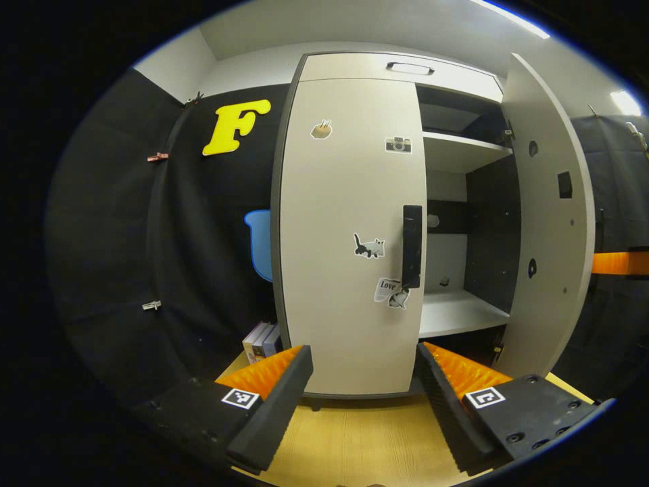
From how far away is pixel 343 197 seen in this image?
0.351m

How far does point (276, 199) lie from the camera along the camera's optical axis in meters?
0.361

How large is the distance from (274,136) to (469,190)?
2.510ft

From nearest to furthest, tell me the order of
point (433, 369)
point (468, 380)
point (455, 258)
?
point (468, 380) → point (433, 369) → point (455, 258)

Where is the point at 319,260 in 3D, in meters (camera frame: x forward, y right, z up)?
(0.363, -0.009, -0.032)

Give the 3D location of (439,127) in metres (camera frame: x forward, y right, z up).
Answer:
(0.543, 0.355, 0.442)

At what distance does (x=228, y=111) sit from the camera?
768mm

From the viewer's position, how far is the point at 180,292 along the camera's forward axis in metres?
0.807

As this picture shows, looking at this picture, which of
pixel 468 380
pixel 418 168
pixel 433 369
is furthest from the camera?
pixel 418 168

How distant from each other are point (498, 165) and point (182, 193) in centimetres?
113.0

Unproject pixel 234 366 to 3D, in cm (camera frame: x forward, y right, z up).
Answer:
(63.2, -35.6, -50.1)

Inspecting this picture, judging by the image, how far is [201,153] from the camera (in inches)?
31.06

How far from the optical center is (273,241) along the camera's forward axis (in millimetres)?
367

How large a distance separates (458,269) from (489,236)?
0.197 m

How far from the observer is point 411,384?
15.84 inches

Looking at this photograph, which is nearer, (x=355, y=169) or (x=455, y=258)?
(x=355, y=169)

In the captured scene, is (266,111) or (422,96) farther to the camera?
(266,111)

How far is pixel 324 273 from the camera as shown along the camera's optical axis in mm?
365

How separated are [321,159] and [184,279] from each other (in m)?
0.845

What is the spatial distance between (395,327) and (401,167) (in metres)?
0.331

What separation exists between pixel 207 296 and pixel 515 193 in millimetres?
1129

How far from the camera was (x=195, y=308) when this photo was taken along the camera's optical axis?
82.5 centimetres

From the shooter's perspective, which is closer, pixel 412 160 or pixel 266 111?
pixel 412 160
